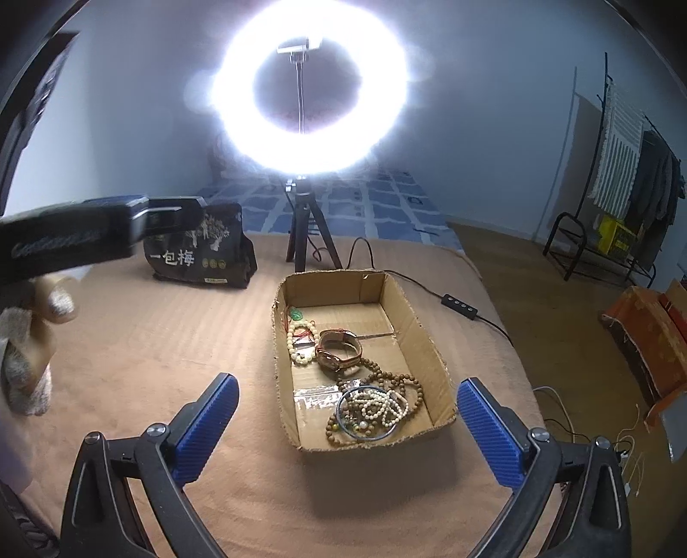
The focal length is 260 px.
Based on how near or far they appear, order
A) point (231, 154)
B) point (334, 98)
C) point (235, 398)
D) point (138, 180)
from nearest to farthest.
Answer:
point (235, 398) → point (334, 98) → point (138, 180) → point (231, 154)

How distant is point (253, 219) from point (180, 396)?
1.838 feet

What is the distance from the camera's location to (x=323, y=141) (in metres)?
0.321

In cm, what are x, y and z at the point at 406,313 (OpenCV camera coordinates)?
(8.4, 2.1, 35.8)

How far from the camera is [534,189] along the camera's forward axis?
146.0 centimetres

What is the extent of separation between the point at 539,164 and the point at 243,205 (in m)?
1.922

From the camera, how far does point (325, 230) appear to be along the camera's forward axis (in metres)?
0.448

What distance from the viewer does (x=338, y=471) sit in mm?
234

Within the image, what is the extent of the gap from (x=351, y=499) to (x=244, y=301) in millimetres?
344

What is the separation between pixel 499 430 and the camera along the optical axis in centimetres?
7.0

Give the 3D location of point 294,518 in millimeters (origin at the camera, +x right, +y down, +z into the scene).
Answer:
(-50, 216, 189)

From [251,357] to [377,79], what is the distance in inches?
15.97

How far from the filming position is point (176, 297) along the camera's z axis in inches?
16.43

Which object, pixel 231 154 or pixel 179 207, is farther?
pixel 231 154

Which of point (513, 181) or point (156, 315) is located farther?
point (513, 181)

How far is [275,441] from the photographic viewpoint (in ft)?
0.831

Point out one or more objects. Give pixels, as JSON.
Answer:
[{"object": "cardboard box", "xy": [434, 344]}]

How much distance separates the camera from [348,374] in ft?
1.079
